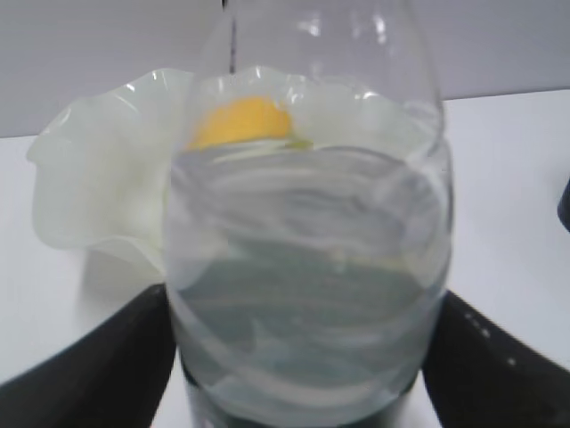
From the fingertips, the distance to the plate @ <99, 196> comes to 15.2 cm.
